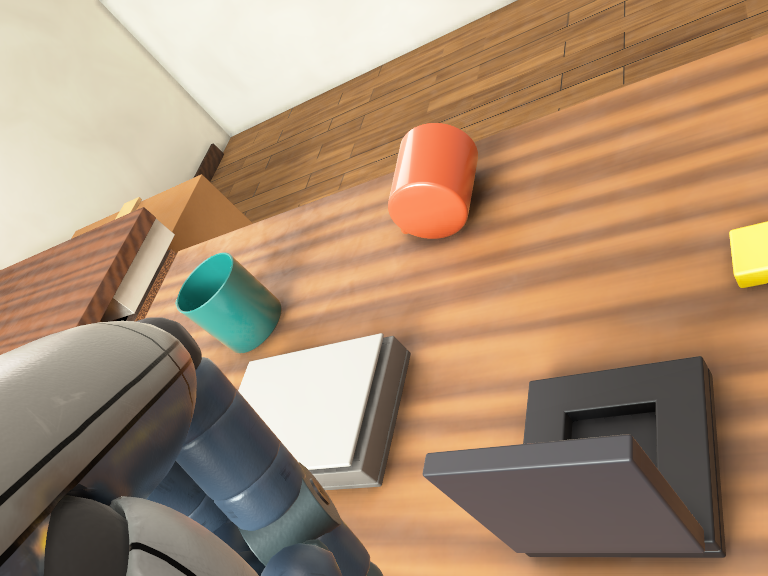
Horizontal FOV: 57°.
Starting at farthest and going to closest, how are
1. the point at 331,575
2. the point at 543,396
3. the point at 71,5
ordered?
1. the point at 71,5
2. the point at 543,396
3. the point at 331,575

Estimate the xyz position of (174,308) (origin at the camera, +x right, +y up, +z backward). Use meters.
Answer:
(-0.334, -0.033, -1.135)

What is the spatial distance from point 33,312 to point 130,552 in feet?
7.23

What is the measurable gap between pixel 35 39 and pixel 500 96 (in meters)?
1.93

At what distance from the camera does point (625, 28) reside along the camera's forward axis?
227.8 cm

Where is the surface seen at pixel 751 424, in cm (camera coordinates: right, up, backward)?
(26.0, -9.7, -50.3)

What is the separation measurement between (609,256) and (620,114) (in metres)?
0.21

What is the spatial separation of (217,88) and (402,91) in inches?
42.68

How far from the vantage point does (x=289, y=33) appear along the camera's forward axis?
10.383 feet

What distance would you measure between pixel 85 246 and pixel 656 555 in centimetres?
200.2

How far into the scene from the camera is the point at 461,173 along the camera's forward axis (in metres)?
0.80

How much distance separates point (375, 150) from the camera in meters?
2.75

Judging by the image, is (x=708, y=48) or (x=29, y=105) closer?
(x=708, y=48)

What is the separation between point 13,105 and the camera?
9.154 feet

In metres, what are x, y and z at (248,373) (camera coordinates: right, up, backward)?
(-0.156, -0.099, -0.822)

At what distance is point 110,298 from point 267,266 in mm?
1027

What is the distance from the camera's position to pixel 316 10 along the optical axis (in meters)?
3.04

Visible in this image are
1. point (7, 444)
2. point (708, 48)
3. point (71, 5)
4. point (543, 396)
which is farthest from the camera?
point (71, 5)

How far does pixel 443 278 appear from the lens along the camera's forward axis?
796 millimetres

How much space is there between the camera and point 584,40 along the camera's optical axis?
7.782 ft

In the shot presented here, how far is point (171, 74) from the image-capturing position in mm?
3494

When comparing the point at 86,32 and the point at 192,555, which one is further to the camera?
the point at 86,32

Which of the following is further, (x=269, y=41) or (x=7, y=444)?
(x=269, y=41)
